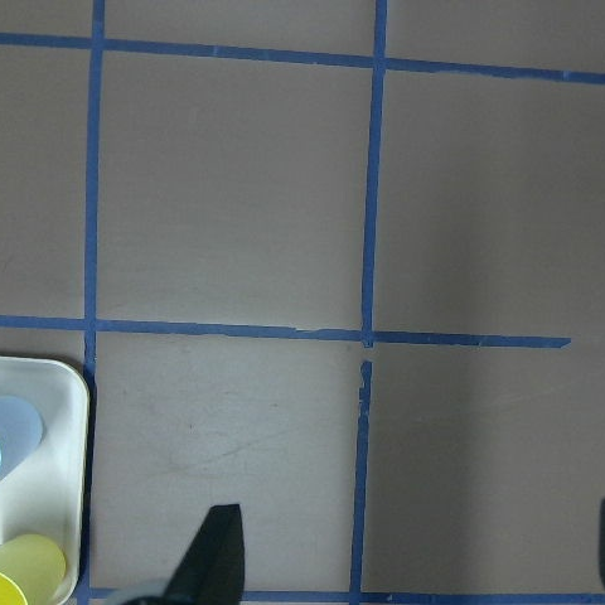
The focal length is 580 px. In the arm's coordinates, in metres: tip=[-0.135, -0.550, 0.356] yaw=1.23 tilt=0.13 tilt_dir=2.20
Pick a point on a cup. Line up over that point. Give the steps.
Cup: pixel (4, 425)
Where the gripper would land: (361, 366)
Offset right in the image ~ -0.277 m
Offset up in the image ~ -0.029 m
Image right, in the arm's axes = (cos(yaw), sin(yaw)) = (cos(1.23), sin(1.23)) = (0.334, 0.942)
Image up, in the arm's axes = (-sin(yaw), cos(yaw)) = (-0.942, 0.334)
Move = offset right * image right + offset up * image up = -0.277 * (0.334, 0.942) + (-0.029) * (-0.942, 0.334) = (-0.065, -0.271) m
Target = tip + move = (-0.135, -0.550) + (-0.065, -0.271) = (-0.200, -0.821) m
Length of the move = sqrt((-0.065)**2 + (-0.271)**2) = 0.279 m
Lined up before the move (within 0.02 m)? 0.279 >= 0.02, so no
